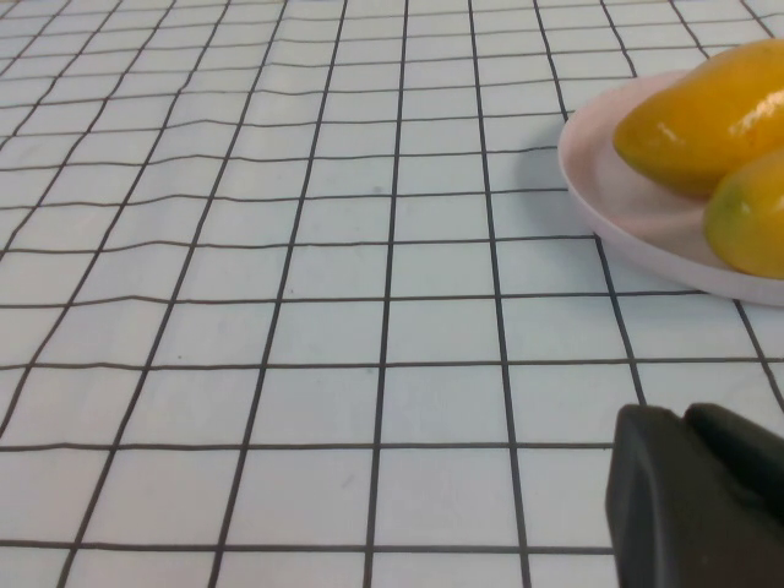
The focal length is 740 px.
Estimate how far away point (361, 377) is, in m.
0.29
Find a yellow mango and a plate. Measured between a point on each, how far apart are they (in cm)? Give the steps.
Yellow mango: pixel (744, 213), depth ≈ 26.9 cm
Plate: pixel (643, 219), depth ≈ 34.7 cm
Offset across the image ≈ 1.1 cm
Depth offset = 34.7 - 26.9 = 7.8 cm
Straight-line distance = sqrt(offset across the image^2 + depth offset^2) = sqrt(1.1^2 + 7.8^2) = 7.9 cm
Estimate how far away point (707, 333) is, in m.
0.29
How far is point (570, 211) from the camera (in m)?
0.36
